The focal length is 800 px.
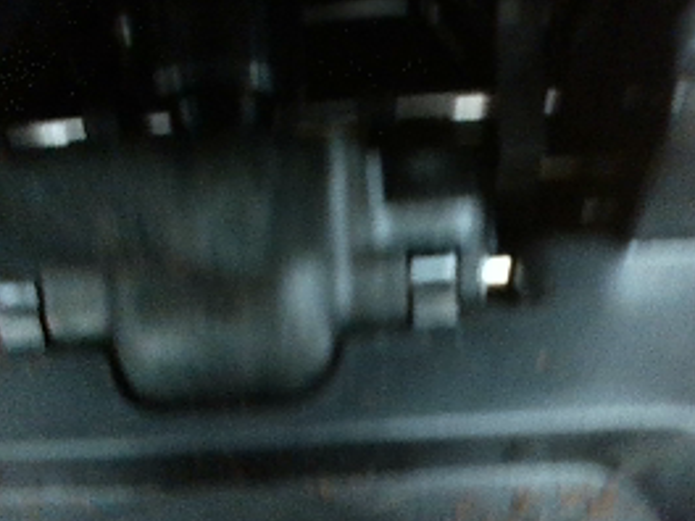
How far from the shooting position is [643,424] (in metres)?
0.08

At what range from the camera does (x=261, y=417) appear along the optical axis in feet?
0.26

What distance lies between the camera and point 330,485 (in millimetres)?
85

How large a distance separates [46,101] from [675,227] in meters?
0.07

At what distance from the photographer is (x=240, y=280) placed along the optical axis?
77 millimetres

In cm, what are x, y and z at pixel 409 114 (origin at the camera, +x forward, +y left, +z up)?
(9.7, -0.7, 1.8)

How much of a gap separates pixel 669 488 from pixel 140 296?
5.5cm

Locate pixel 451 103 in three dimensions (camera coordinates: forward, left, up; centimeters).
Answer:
(9.6, -1.3, 1.9)

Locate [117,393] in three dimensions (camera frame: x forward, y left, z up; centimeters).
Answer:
(8.3, 2.3, -1.3)

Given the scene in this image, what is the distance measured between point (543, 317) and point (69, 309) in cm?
4.9

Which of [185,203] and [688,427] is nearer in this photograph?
[185,203]

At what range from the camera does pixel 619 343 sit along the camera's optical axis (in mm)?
80

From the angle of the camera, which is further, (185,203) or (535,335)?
(535,335)

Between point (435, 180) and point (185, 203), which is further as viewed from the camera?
point (435, 180)

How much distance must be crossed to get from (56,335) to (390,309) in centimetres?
3.5

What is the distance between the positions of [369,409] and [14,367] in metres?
0.04

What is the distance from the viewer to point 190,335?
7.9cm

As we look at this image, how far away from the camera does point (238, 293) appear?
77 millimetres

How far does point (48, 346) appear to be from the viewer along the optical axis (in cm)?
8.6

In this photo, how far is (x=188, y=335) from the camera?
7.9 centimetres

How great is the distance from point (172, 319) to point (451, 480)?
3.3cm
